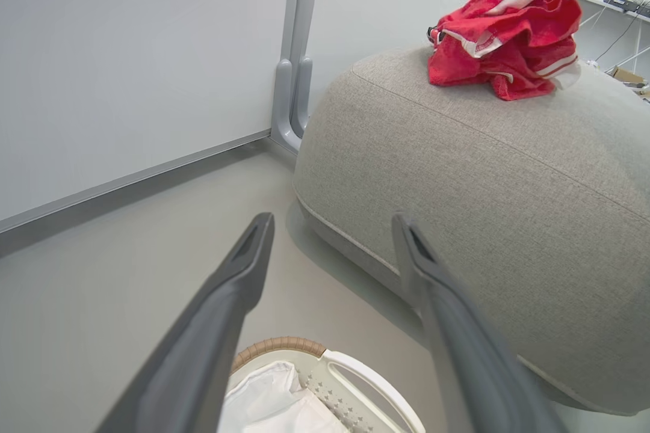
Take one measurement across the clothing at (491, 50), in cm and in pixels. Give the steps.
Real size ≈ 15.1 cm
Endpoints: (434, 50), (575, 50)
Size in the image = 575 − 434 = 141 px
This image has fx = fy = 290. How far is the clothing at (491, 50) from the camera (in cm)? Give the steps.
Depth = focal length × real size ÷ size in the image = 290 × 15.1 ÷ 141 = 31.1 cm
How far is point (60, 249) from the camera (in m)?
0.444
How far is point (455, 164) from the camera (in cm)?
31.7
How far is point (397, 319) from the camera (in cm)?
49.3
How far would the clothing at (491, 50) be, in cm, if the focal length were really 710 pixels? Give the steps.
Depth = focal length × real size ÷ size in the image = 710 × 15.1 ÷ 141 = 76.0 cm
